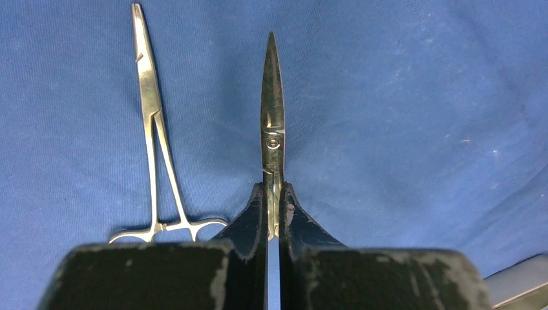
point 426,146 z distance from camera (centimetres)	18.3
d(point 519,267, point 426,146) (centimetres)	26.4
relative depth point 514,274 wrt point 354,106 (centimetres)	16.6
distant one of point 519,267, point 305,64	point 519,267
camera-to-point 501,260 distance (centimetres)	30.4
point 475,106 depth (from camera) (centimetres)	17.7
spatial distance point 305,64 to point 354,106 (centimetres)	3.8
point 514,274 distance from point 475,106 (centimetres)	26.3
